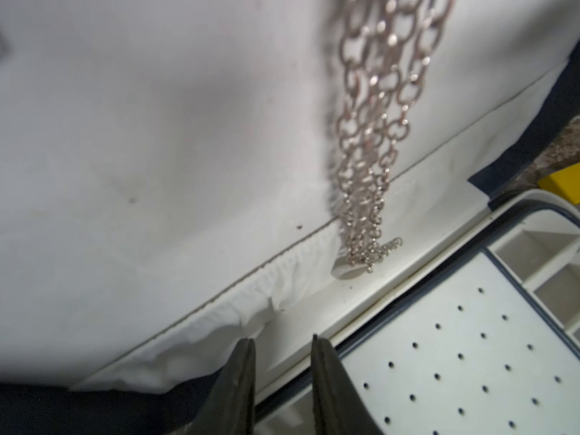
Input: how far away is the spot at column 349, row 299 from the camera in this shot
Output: 129 mm.
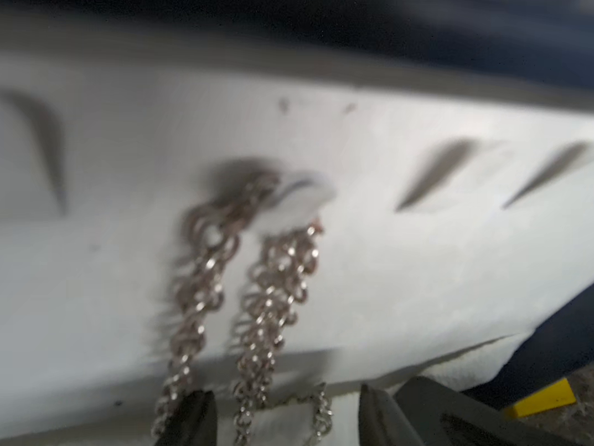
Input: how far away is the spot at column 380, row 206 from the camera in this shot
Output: 63 mm.
